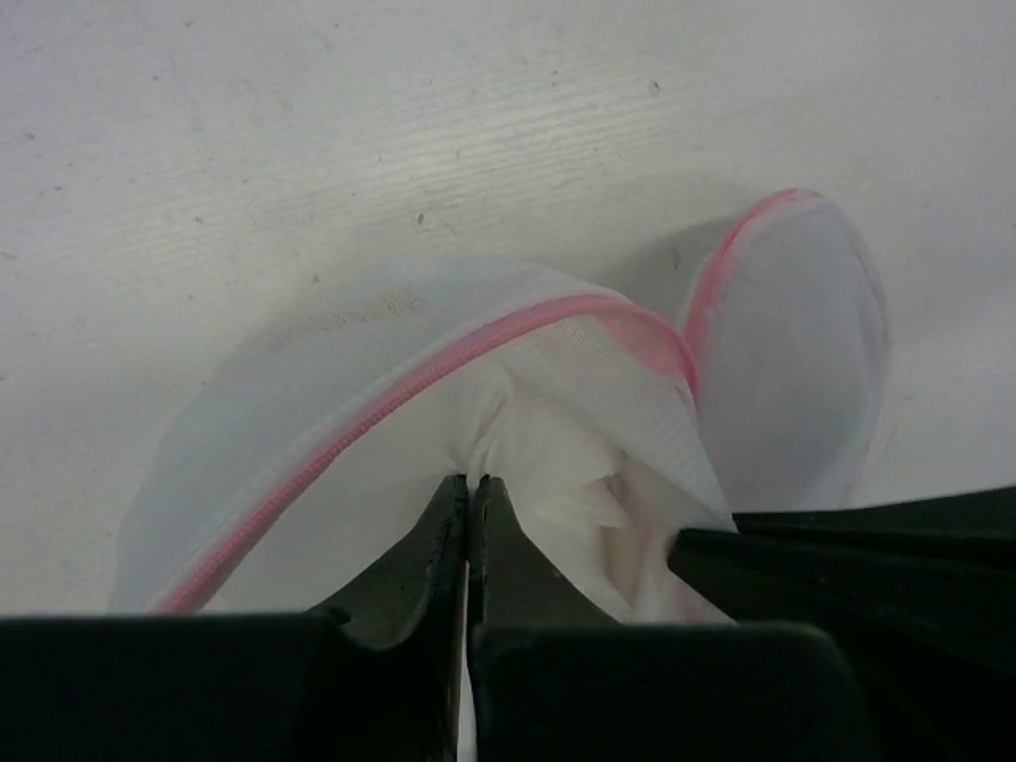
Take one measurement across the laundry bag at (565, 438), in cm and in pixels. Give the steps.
True span: about 31.6 cm
Edges: (127, 517), (884, 381)
Span in the image = sqrt((884 - 127)^2 + (517 - 381)^2) = 769 px
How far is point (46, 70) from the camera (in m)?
0.20
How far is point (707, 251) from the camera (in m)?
0.25
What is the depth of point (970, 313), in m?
0.27
